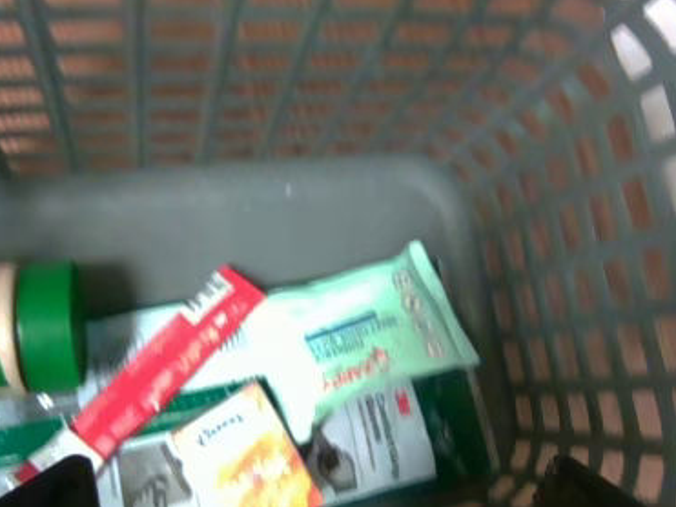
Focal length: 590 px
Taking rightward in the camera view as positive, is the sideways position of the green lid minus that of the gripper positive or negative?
negative
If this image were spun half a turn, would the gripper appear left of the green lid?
yes
